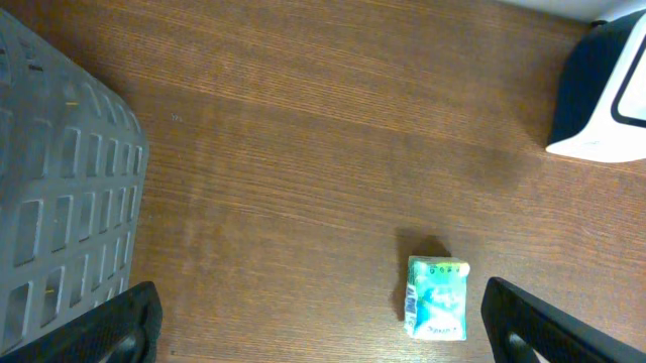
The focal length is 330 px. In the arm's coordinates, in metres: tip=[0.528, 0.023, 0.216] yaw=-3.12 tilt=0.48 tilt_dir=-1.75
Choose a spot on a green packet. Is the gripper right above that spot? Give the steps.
Green packet: at (436, 286)
Going straight down, the gripper lands at: (299, 218)
Gap right in the picture ≈ 0.125 m
Gap up in the picture ≈ -0.060 m
Picture right, in the arm's axes = (cos(yaw), sin(yaw)) = (cos(-3.12), sin(-3.12)) = (-1.000, -0.022)
Picture up, in the arm's axes = (-sin(yaw), cos(yaw)) = (0.022, -1.000)
Move = gap right * picture right + gap up * picture up = 0.125 * (-1.000, -0.022) + (-0.060) * (0.022, -1.000) = (-0.126, 0.057) m
New position = tip + move = (0.528, 0.023) + (-0.126, 0.057) = (0.402, 0.080) m
Distance to move = sqrt((-0.126)^2 + 0.057^2) = 0.138 m
Lined up (within 0.02 m)? 0.138 >= 0.02, so no
